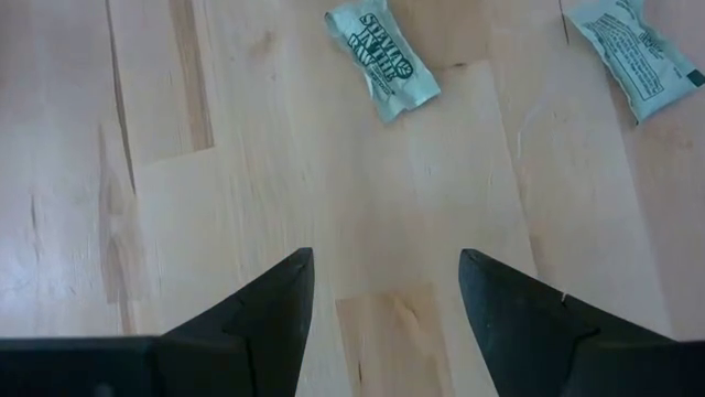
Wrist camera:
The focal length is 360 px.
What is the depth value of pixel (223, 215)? 17 centimeters.
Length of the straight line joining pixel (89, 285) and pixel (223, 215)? 8 centimeters.
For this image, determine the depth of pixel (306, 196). 16 centimeters.
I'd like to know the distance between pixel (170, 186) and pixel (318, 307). 9 centimeters.
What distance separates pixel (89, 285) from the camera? 17 centimeters.
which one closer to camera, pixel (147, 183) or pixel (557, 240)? Pixel (557, 240).
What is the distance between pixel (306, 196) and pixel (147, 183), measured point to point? 8 centimeters.
